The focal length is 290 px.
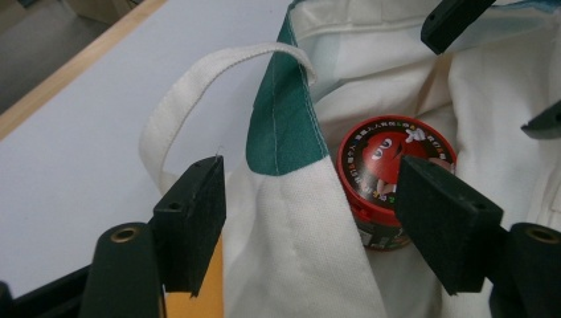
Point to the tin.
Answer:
(393, 164)

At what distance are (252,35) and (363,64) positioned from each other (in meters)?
0.197

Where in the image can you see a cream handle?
[200,93]

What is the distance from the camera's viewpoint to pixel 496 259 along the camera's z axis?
0.213 ft

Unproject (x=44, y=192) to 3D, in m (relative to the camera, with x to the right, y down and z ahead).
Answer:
(-0.227, 0.032, 0.273)

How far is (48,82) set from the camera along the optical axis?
397 mm

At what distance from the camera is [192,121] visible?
0.968 feet

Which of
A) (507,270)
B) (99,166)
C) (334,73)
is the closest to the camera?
(507,270)

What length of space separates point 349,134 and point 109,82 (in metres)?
0.315

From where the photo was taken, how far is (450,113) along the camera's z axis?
23.1cm

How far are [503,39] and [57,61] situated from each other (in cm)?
182.8

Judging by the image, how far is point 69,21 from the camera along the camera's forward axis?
162.3 centimetres

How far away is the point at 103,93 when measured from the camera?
338 millimetres

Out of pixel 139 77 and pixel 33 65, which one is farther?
pixel 33 65

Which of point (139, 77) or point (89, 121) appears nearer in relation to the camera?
point (89, 121)

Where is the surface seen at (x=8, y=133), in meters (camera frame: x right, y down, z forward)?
(-0.335, -0.032, 0.351)

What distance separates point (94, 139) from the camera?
11.84 inches

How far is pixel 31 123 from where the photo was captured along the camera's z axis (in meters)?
0.327

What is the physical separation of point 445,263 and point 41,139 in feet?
1.276
